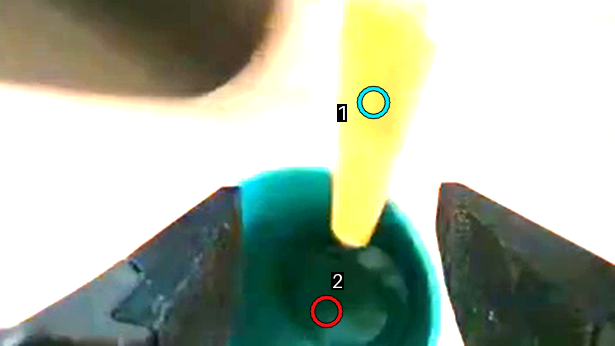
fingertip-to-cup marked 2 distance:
12.5 centimetres
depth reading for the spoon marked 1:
11.7 centimetres
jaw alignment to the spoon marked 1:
Right 0.7 centimetres / up 1.7 centimetres
